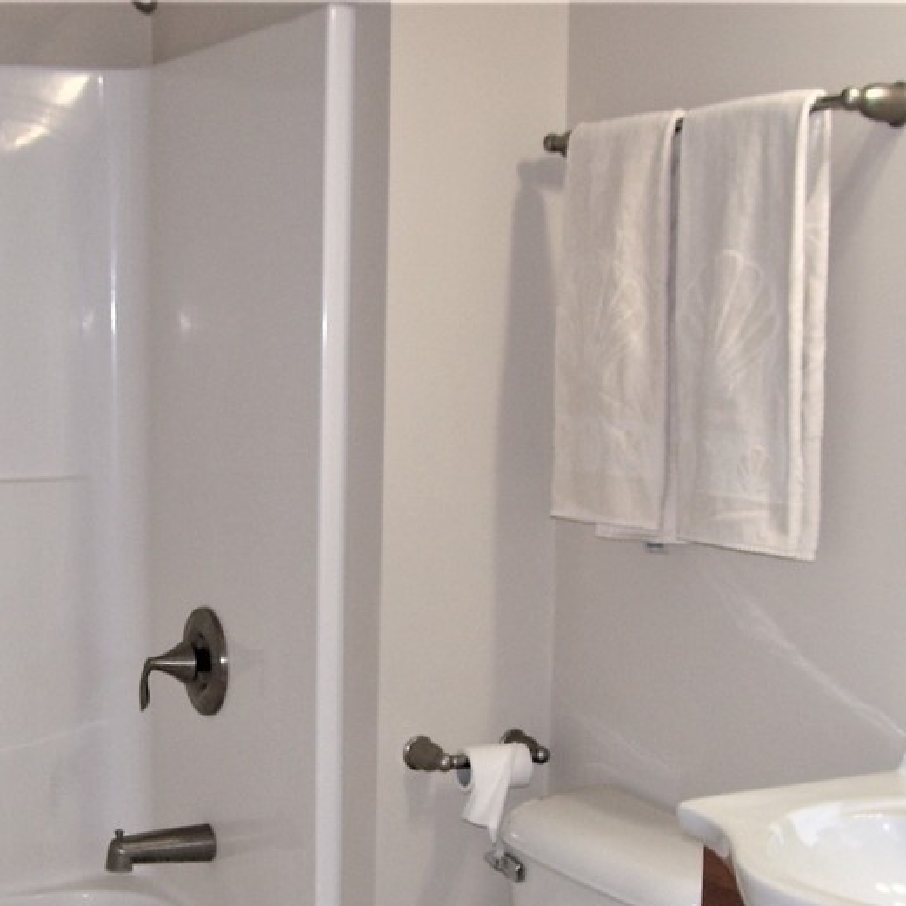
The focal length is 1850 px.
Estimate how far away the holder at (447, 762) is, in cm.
258.3
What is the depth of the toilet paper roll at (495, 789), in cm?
256.2
